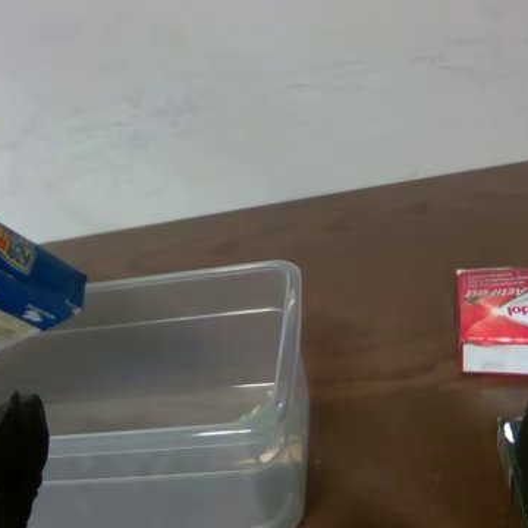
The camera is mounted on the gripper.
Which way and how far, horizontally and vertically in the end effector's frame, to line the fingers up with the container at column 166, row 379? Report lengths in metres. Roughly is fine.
0.08 metres to the left; 0.15 metres down
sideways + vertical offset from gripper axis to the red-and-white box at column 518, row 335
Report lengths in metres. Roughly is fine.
0.15 metres to the right; 0.09 metres down
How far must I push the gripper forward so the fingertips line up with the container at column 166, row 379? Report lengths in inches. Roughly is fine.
8 inches
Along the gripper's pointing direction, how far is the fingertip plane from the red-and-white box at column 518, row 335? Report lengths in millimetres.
178 millimetres
